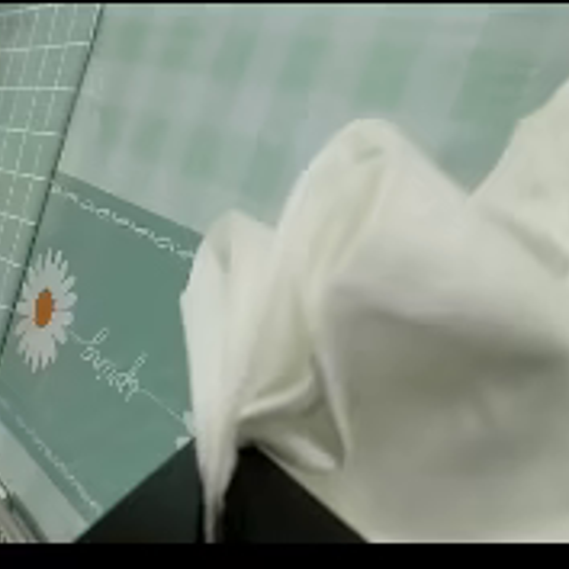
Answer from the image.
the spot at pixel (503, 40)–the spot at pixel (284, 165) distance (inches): 6
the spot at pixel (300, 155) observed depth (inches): 20
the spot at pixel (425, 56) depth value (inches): 18
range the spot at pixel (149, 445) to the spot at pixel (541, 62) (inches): 15
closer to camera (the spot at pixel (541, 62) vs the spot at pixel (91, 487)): spot at pixel (541, 62)
